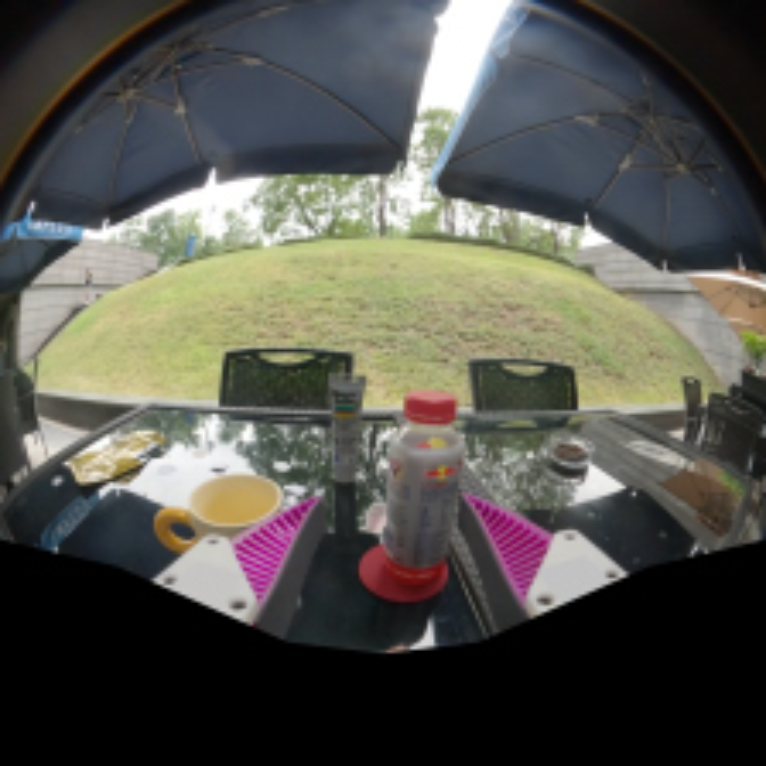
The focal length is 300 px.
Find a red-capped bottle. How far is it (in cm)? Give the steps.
Location: (425, 456)
Edges: (386, 485), (455, 488)
Span in pixels = √((455 − 386)² + (488 − 485)²) = 69 px
Real span ≈ 5.3 cm
Distance = focal length × real span / span in pixels = 300 × 5.3 / 69 = 23.0 cm
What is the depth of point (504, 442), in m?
0.610
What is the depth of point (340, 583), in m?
0.236
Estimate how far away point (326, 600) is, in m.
0.212
